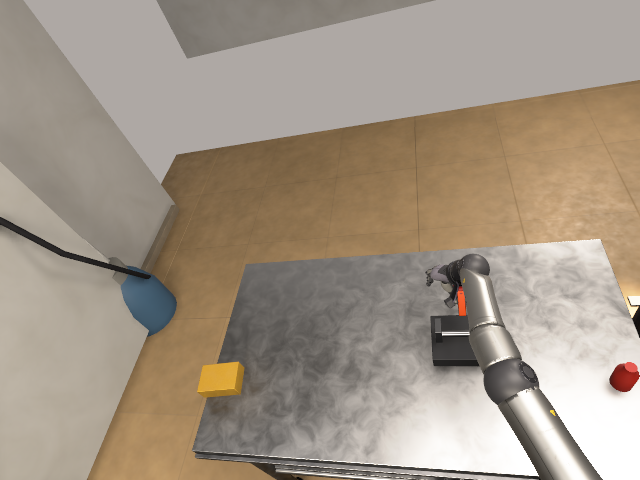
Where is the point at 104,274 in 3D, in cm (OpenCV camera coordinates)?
(-121.9, 19.5, 234.6)

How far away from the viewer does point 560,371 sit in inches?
43.85

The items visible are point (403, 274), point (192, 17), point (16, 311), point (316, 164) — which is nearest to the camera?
point (403, 274)

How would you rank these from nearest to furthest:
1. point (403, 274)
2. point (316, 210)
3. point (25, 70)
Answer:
point (403, 274) → point (25, 70) → point (316, 210)

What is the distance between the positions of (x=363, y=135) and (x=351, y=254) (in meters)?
1.26

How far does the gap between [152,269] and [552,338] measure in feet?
8.91

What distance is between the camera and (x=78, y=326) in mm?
2154

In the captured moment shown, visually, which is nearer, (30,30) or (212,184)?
(30,30)

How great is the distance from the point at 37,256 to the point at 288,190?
1.76 meters

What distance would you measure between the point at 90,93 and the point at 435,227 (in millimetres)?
2419

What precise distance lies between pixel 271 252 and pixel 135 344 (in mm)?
1025

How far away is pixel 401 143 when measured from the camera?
3261 millimetres

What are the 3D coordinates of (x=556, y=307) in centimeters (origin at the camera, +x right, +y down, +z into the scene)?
(70.0, 20.0, 122.8)

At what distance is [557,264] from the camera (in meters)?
1.31

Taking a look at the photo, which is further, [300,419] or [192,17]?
[192,17]

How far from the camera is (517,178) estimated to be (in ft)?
8.89

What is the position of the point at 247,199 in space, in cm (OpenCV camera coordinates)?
(-58.3, -32.6, 333.3)

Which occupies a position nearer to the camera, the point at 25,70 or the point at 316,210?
the point at 25,70

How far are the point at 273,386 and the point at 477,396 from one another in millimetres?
605

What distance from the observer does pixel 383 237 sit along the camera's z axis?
269.5 cm

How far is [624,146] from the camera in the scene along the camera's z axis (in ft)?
8.66

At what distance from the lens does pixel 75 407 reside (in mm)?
2099

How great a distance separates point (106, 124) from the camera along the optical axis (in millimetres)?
2849
